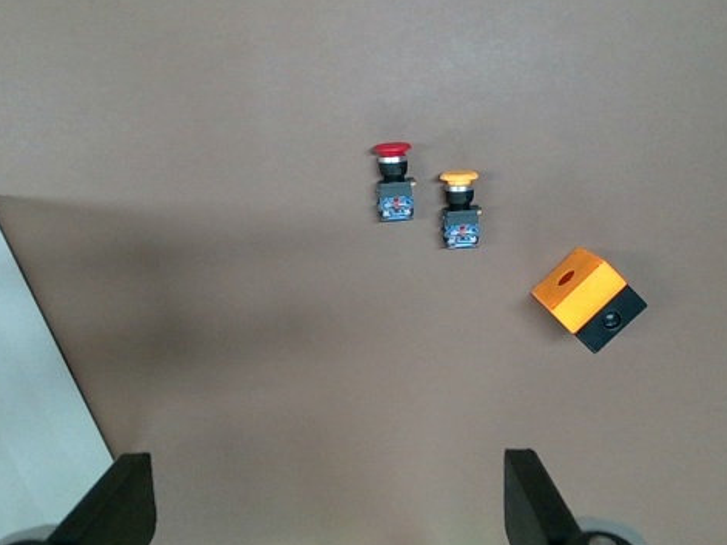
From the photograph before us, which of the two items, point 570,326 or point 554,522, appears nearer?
point 554,522

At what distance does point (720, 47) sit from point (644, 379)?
364 mm

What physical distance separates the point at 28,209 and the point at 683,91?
2.291 ft

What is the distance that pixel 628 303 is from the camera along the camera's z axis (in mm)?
580

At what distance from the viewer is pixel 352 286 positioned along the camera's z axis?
65.3cm

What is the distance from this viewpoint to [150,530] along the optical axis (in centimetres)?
15.2

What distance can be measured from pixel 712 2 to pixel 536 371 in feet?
1.39

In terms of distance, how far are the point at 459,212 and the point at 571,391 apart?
25.2 centimetres

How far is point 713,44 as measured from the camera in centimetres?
59.1

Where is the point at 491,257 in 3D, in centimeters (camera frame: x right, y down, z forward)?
(13.8, -1.7, 64.4)

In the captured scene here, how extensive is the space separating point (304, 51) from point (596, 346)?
41.5 centimetres

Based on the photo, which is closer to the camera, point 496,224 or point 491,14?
point 491,14

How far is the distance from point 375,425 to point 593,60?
0.46 meters

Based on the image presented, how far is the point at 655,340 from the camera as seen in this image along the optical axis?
26.23 inches

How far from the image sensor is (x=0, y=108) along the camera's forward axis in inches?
23.97

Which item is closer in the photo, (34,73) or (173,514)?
(34,73)

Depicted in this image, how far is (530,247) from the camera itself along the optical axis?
2.105 ft

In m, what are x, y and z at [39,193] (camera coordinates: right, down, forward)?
(-0.344, -0.084, 0.629)

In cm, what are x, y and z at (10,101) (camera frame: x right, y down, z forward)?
(-36.5, -17.7, 60.7)

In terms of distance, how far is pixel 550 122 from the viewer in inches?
24.03

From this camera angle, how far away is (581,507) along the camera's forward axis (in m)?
0.71

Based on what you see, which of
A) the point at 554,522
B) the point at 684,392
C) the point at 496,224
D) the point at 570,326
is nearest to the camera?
the point at 554,522

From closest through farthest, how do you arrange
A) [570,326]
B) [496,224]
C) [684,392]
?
[570,326] → [496,224] → [684,392]
